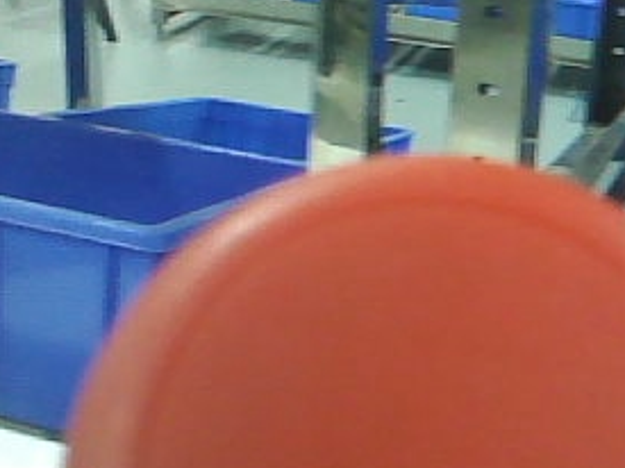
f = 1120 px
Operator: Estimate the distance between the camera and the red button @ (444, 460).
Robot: 69 mm
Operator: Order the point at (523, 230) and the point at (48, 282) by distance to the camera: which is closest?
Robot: the point at (523, 230)
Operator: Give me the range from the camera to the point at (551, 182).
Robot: 78 mm
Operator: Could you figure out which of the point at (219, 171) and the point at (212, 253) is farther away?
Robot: the point at (219, 171)
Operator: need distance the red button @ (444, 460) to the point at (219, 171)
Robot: 1084 mm
